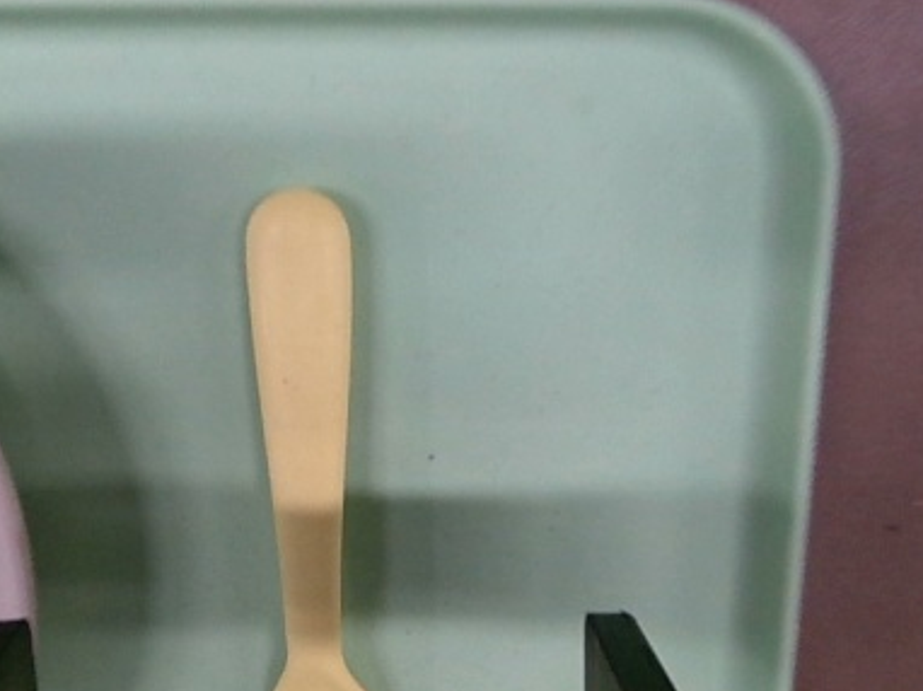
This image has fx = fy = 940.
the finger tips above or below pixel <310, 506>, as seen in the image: below
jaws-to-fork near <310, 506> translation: left 0 cm; up 1 cm; forward 4 cm
